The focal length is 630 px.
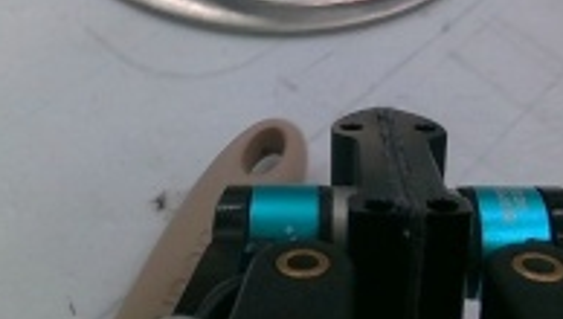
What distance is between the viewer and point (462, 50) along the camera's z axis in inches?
6.36

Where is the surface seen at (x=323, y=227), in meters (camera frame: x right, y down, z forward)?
(0.005, 0.008, 0.075)

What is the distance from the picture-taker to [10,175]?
0.142 metres

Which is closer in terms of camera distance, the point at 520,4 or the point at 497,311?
the point at 497,311

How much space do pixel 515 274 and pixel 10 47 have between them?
0.139 m

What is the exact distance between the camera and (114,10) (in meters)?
0.167

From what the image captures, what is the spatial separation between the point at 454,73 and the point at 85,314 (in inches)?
4.02

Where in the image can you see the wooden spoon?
[268,152]

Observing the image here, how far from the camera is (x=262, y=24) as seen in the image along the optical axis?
0.529 feet

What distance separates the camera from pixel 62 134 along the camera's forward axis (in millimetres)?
147

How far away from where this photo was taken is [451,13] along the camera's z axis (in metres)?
0.168

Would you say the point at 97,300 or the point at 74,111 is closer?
the point at 97,300

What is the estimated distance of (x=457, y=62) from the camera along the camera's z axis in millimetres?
160

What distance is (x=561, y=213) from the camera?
0.241 ft

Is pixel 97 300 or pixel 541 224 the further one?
pixel 97 300

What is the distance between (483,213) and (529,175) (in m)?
0.076

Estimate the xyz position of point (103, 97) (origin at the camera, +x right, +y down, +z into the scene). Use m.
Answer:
(-0.042, -0.015, 0.153)
